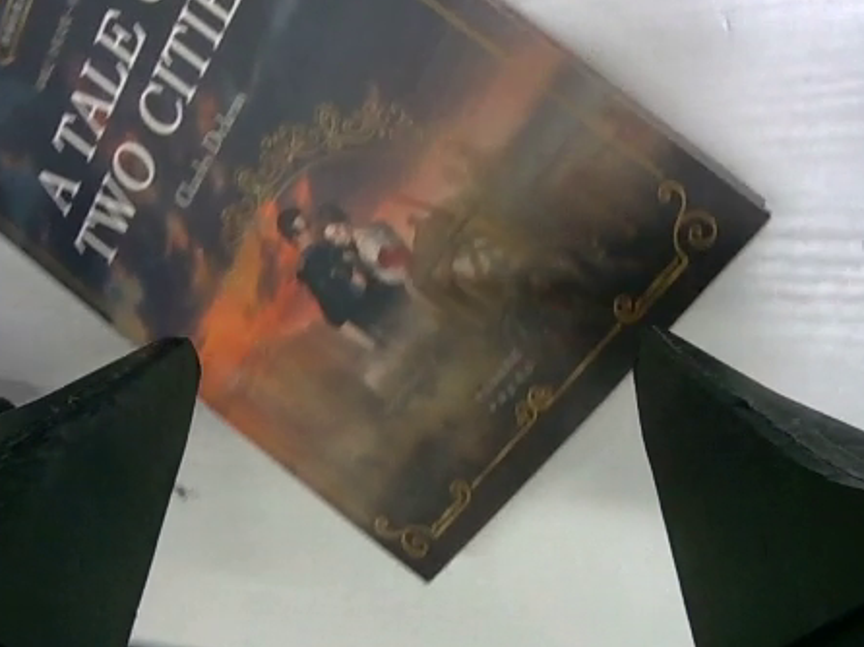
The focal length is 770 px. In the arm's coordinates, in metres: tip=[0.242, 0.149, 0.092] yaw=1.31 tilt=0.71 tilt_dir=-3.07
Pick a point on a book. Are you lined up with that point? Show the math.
Book: pixel (283, 146)
Spot straight below the gripper: (471, 289)
Offset right in the image: about -0.050 m
Offset up in the image: about 0.036 m
Image right, in the arm's axes = (cos(yaw), sin(yaw)) = (cos(1.31), sin(1.31)) = (0.258, 0.966)
Image up, in the arm's axes = (-sin(yaw), cos(yaw)) = (-0.966, 0.258)
Move = offset right * image right + offset up * image up = -0.050 * (0.258, 0.966) + 0.036 * (-0.966, 0.258) = (-0.048, -0.039) m
New position = tip + move = (0.242, 0.149) + (-0.048, -0.039) = (0.194, 0.110) m
Length of the move = sqrt((-0.048)^2 + (-0.039)^2) = 0.062 m
Lined up (within 0.02 m)? 0.062 >= 0.02, so no
